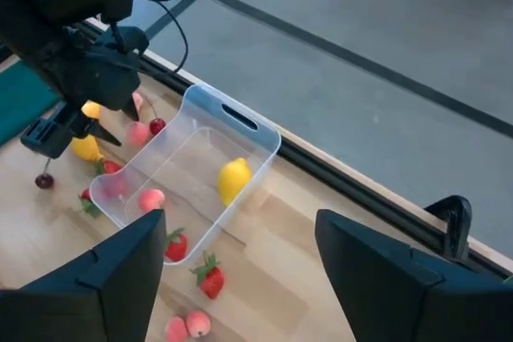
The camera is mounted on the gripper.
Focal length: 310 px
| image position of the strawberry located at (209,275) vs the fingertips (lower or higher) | lower |
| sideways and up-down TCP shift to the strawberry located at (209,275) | left 2.4 cm, down 17.3 cm |
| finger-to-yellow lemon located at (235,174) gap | 26.6 cm |
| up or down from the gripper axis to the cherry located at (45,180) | down |
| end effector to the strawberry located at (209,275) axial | 18.5 cm |
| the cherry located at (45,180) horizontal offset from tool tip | left 24.6 cm |
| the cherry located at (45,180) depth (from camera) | 40.9 cm |
